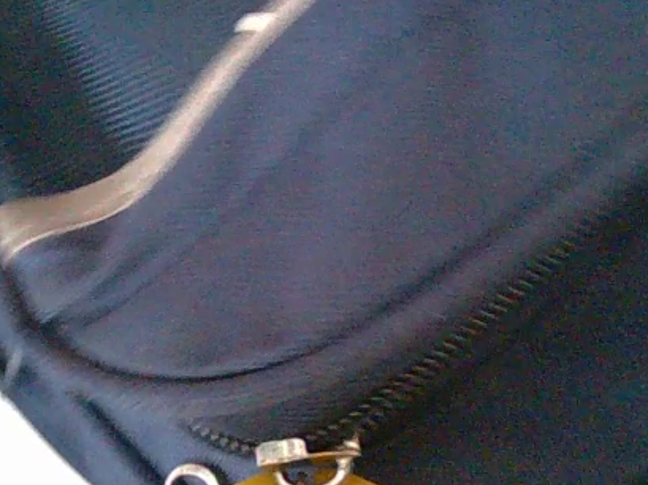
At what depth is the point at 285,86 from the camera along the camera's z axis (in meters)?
0.15

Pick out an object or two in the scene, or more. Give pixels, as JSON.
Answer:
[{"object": "zipper", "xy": [460, 343]}]

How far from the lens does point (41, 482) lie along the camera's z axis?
0.876 ft

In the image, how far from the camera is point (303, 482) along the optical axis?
82 mm

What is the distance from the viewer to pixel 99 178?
0.494ft

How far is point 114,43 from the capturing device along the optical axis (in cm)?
16.1

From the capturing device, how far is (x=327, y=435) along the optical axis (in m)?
0.14

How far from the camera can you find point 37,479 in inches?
10.56
